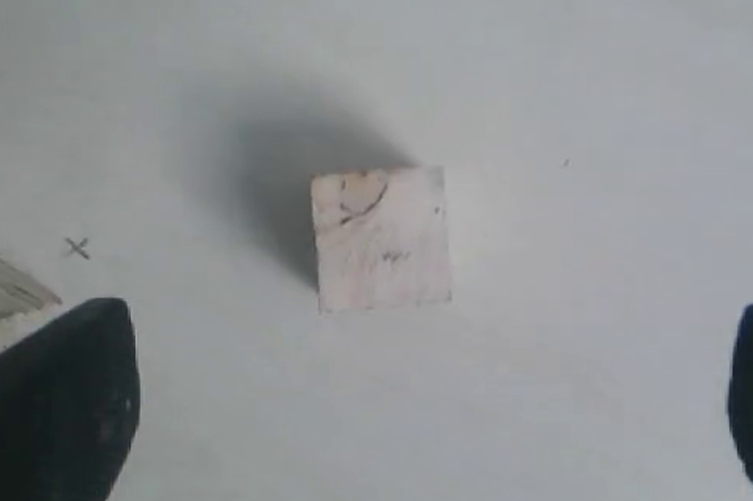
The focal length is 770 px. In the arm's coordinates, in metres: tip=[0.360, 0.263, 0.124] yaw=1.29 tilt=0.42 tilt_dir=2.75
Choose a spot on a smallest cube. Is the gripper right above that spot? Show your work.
Smallest cube: at (383, 237)
Going straight down, the gripper lands at: (404, 271)
Error right in the image ≈ -0.006 m
Error up in the image ≈ 0.010 m
Image right, in the arm's axes = (cos(yaw), sin(yaw)) = (cos(1.29), sin(1.29)) = (0.277, 0.961)
Image up, in the arm's axes = (-sin(yaw), cos(yaw)) = (-0.961, 0.277)
Move = error right × image right + error up × image up = -0.006 × (0.277, 0.961) + 0.010 × (-0.961, 0.277) = (-0.011, -0.003) m
Goal = tip + move = (0.360, 0.263) + (-0.011, -0.003) = (0.349, 0.260) m
Distance to move = √((-0.011)² + (-0.003)²) = 0.011 m
Lined up (within 0.02 m)? 0.011 < 0.02, so yes
